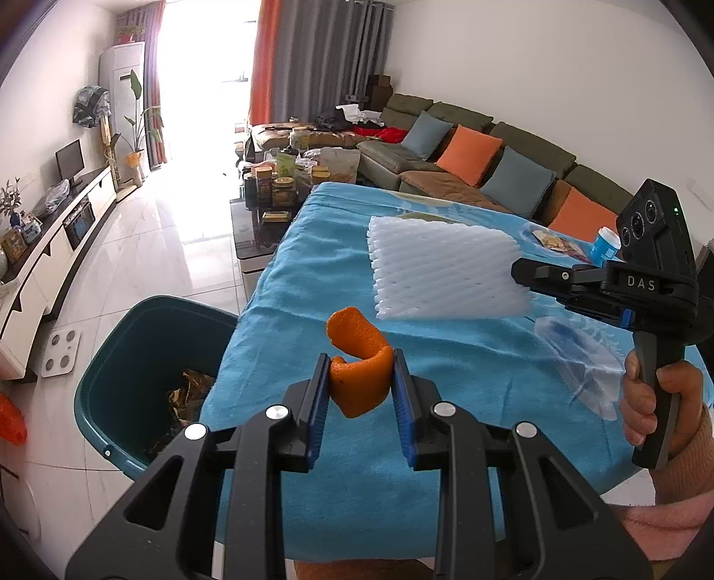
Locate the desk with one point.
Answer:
(313, 277)

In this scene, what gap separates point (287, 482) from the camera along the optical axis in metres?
0.111

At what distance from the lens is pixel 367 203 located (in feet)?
1.175

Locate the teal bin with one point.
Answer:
[112, 357]

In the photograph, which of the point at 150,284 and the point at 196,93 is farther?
the point at 196,93

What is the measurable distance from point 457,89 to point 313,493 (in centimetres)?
264.9

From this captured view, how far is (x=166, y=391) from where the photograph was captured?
26.8cm

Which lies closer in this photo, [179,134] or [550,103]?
[550,103]

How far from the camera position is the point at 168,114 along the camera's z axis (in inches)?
85.34

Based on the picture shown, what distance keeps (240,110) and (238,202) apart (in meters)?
2.652

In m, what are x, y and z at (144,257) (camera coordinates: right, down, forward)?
(-1.241, -0.177, 1.208)

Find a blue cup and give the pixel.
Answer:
(605, 244)

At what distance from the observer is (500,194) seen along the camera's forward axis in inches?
53.63

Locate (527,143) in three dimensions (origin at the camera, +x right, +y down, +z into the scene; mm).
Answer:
(1042, -908, 1310)

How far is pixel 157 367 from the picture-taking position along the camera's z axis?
25.6 cm

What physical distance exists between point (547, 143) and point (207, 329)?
73.10 inches

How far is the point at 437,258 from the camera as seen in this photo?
164 millimetres

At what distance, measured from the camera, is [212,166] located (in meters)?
2.323

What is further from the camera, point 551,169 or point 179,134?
point 179,134

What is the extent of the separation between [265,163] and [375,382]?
1.258 metres
